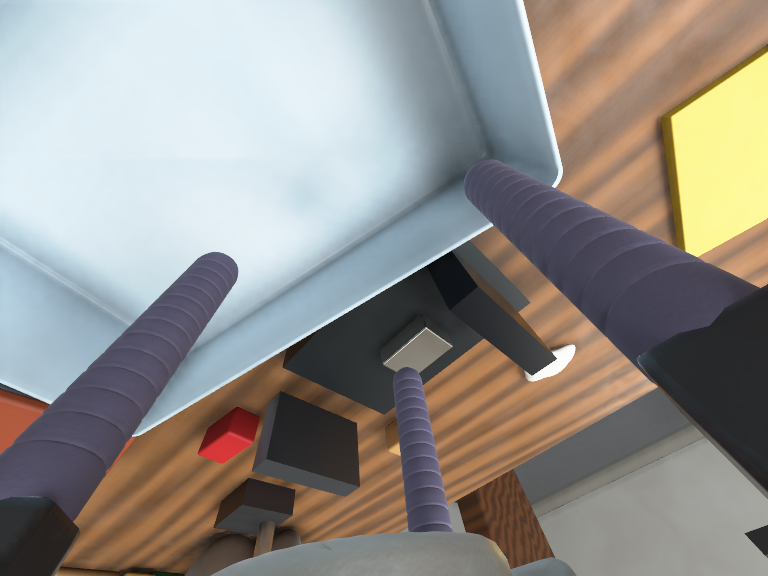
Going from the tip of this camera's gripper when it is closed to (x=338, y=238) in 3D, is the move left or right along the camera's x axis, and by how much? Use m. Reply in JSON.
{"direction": "left", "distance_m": 0.026}

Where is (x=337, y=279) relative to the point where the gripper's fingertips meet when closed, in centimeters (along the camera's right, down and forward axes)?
(-2.4, -0.4, 4.9)

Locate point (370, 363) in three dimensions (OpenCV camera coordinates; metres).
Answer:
(-0.012, 0.067, 0.257)

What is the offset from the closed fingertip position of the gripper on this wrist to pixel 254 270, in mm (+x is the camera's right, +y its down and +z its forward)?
(-90, -11, 76)

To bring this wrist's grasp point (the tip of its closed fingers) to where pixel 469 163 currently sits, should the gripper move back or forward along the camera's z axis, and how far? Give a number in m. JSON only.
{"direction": "forward", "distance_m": 0.054}

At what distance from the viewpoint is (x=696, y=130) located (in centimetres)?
19.6

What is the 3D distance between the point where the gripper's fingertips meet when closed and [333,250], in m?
0.09

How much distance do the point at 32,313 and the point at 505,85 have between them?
0.30 meters

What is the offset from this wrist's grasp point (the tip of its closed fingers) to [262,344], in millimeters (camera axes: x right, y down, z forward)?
(-70, 37, 41)

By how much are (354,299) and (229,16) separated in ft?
0.50

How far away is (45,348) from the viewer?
0.580ft

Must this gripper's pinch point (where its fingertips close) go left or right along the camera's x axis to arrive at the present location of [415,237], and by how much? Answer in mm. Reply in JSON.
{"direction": "right", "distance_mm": 25}

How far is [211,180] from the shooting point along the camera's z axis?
18.1 centimetres

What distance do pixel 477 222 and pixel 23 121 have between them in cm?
24.6

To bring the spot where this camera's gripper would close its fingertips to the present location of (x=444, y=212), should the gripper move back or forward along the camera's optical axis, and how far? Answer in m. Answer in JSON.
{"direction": "forward", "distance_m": 0.034}

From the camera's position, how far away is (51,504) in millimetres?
49

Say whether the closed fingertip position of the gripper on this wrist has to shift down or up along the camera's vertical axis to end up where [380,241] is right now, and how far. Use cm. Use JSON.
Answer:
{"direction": "up", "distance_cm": 3.0}

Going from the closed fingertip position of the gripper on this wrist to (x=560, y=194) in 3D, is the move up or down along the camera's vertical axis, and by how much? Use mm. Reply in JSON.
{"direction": "up", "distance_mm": 20}

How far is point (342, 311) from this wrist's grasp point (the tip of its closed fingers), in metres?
0.03

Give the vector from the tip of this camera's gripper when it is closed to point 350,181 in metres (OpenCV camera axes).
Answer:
(-0.015, -0.069, 0.050)
